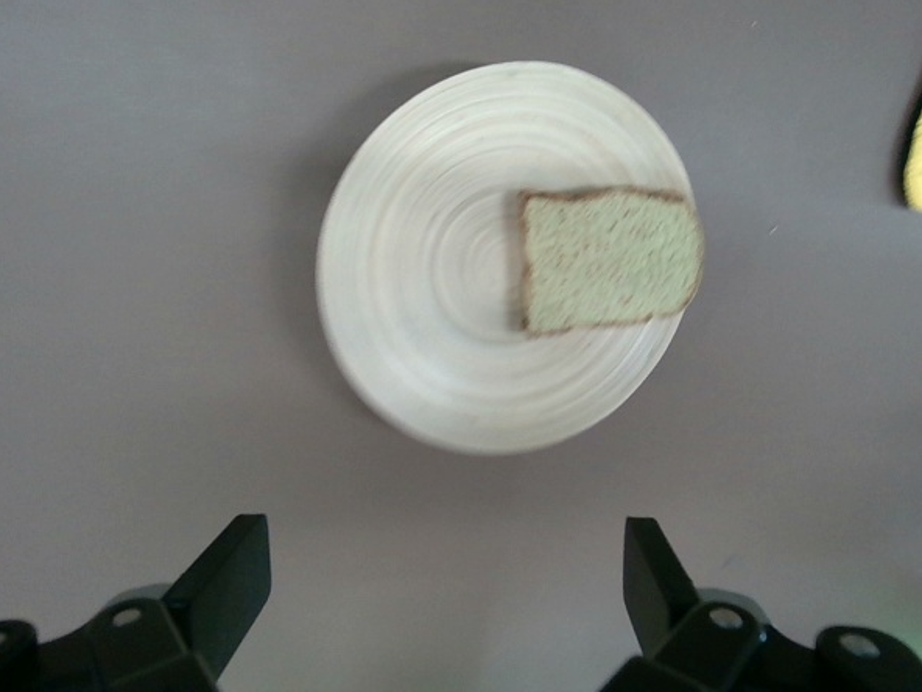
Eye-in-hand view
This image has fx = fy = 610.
Prompt: Tell me if the tool tip is pointed at the plate at (419,251) with no more than 5cm of miss.
Response: no

Prompt: gripper pushed 18cm where it points... still short of the plate at (419,251)?
Response: yes

Prompt: Camera view: the bread at (612,254) left or right of the gripper?
Response: right

